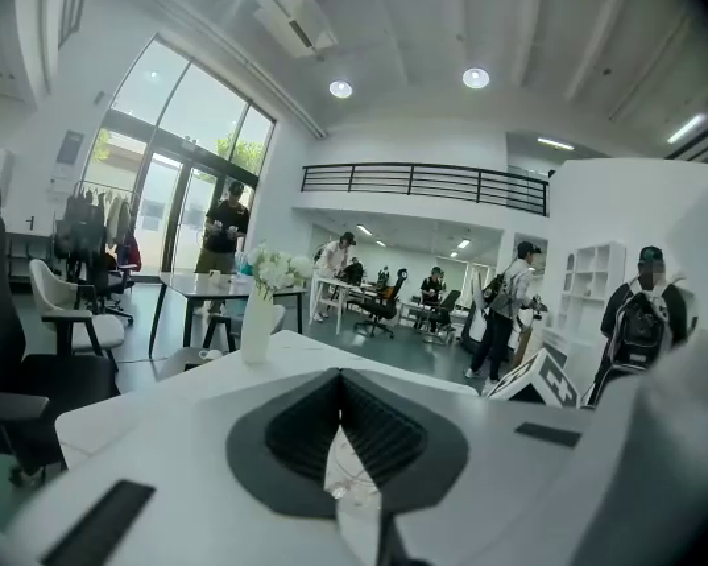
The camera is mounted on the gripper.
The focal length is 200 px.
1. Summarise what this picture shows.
A wide-angle view from a gripper over a white table shows a bright, high-ceilinged workspace with a vase of white flowers, desks, office chairs and several people.
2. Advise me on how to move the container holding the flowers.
Grip it gently around its body and keep it upright so that it doesn't tip or spill.
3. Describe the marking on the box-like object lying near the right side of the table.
It has bold black-and-white blocky markings on its faces.
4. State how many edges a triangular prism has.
Nine edges
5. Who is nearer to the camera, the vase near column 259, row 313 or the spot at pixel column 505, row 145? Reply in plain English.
The vase near column 259, row 313 is closer to the camera.
